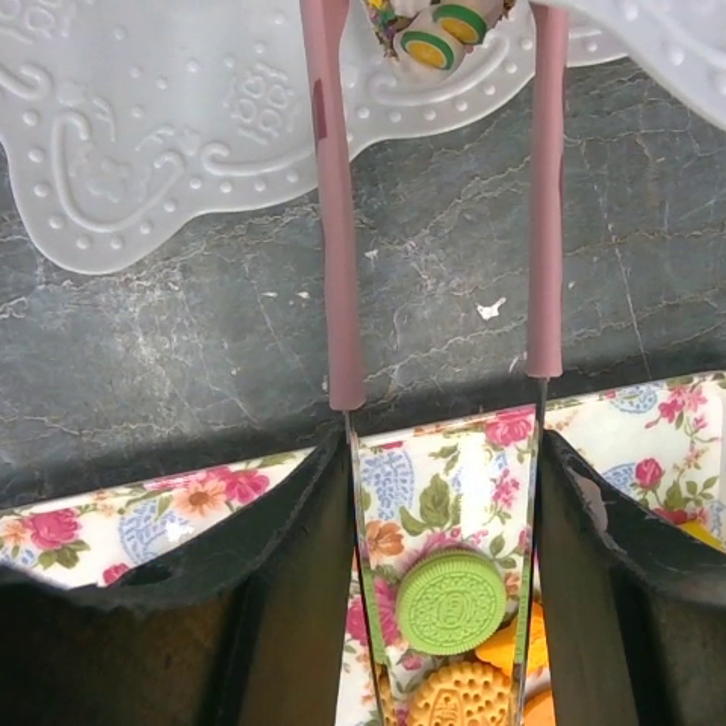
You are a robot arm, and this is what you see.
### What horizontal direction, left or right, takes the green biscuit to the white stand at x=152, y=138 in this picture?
Left

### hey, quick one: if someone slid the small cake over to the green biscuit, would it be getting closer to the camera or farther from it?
Farther

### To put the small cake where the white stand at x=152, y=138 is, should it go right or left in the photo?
Left

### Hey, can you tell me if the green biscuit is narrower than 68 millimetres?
Yes

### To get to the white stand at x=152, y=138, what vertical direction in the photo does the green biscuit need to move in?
Up

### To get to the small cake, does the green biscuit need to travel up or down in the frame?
Up

